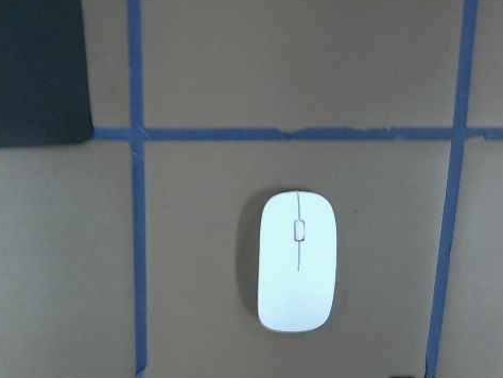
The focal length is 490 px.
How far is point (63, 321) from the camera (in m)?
0.397
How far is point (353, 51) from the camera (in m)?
0.350
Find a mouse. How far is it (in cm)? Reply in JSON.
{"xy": [298, 228], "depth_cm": 35.7}
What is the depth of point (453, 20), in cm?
34.5
